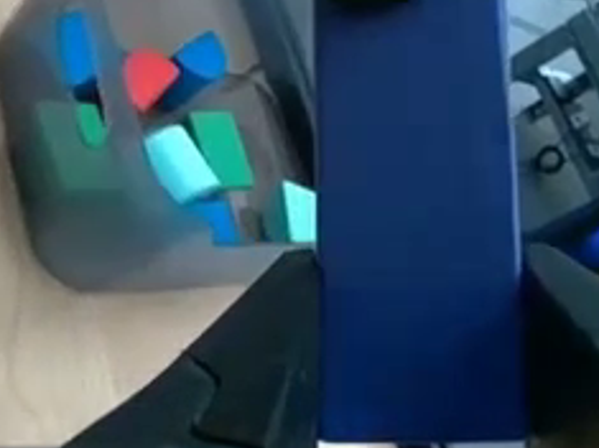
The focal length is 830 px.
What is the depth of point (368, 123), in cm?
10.4
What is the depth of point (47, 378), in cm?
29.3
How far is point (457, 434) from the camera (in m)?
0.095
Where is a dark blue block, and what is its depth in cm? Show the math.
Pixel: (419, 202)
Opposite edges: (319, 142), (510, 137)
Size in the image = sqrt((510 - 319)^2 + (142 - 137)^2) = 191 px
Physical size ≈ 2.3 cm
Distance = focal length * physical size / size in the image = 830 * 2.3 / 191 = 10.0 cm
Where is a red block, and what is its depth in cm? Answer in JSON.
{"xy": [149, 67], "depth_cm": 36.6}
